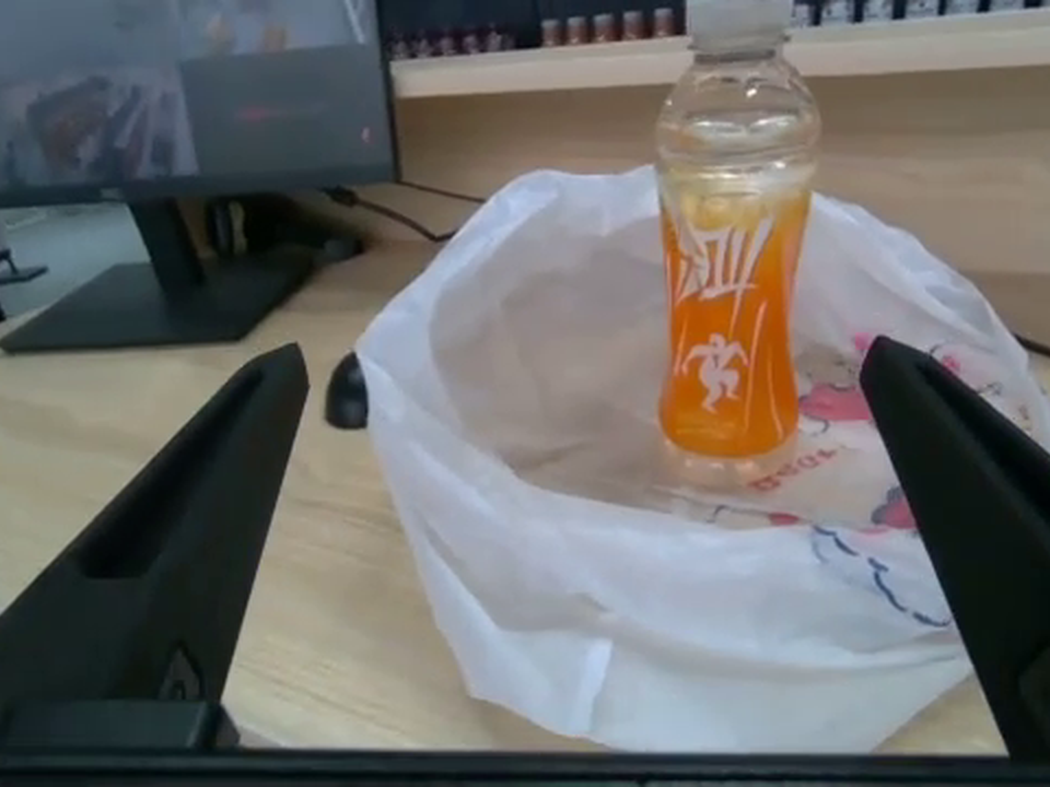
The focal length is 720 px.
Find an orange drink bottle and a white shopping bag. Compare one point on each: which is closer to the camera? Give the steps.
Orange drink bottle: at (733, 259), depth ≈ 29.7 cm
White shopping bag: at (585, 593), depth ≈ 24.8 cm
Depths: 24.8 < 29.7
Answer: white shopping bag
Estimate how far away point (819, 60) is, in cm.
43.0
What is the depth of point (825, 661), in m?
0.23
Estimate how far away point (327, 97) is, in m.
0.54
